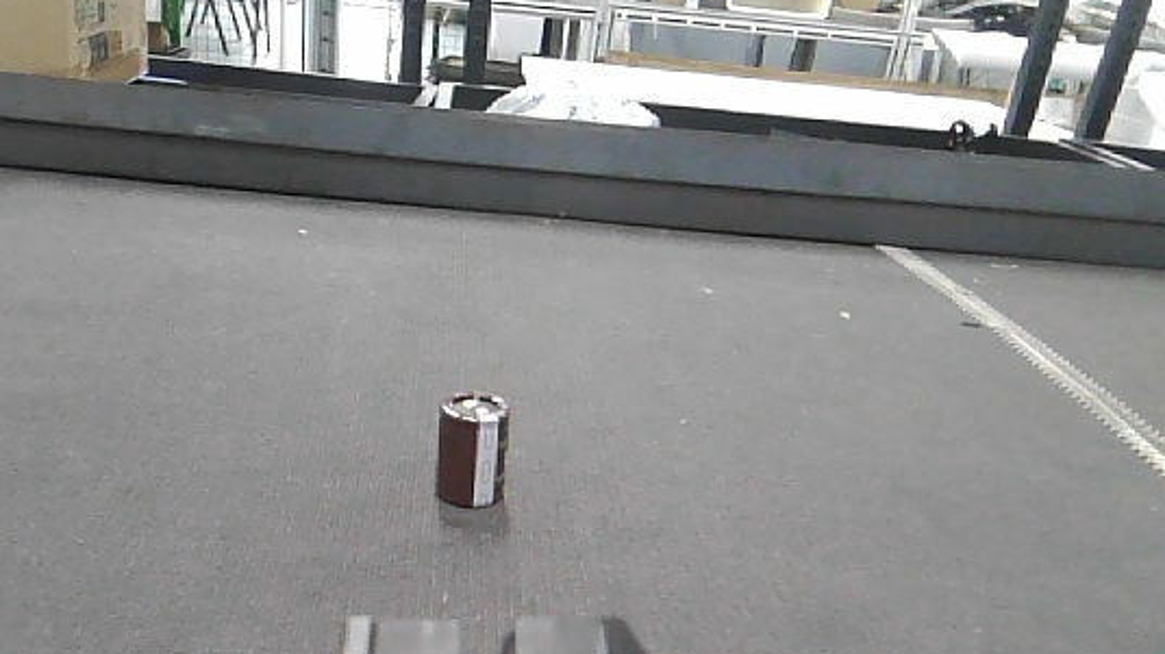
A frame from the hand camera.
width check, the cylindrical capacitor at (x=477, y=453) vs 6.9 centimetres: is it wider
no
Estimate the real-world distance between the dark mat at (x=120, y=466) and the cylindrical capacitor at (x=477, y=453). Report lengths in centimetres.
15.7 centimetres
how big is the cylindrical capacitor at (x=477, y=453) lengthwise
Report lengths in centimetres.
4.8 centimetres
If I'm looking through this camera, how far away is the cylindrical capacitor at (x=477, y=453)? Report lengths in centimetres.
44.6 centimetres
